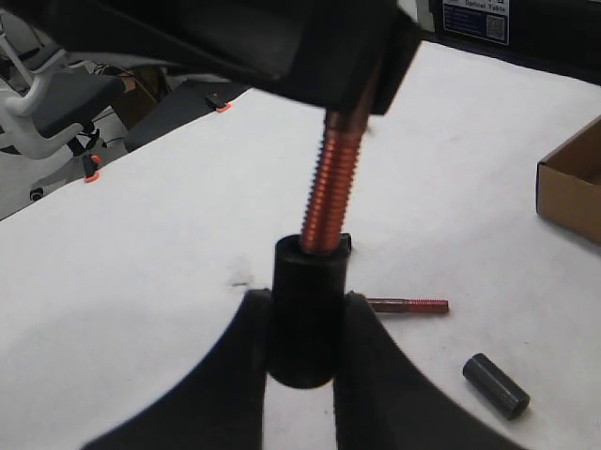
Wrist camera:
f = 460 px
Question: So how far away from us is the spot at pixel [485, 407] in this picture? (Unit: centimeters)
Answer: About 25.8 centimeters

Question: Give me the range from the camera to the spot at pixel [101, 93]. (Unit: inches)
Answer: About 64.3 inches

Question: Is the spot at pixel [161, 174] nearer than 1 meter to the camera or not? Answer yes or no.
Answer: Yes

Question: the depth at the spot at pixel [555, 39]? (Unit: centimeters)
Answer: About 53.5 centimeters

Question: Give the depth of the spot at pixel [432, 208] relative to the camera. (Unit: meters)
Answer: About 0.380 meters

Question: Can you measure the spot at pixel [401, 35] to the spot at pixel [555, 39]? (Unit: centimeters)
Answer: About 54.3 centimeters

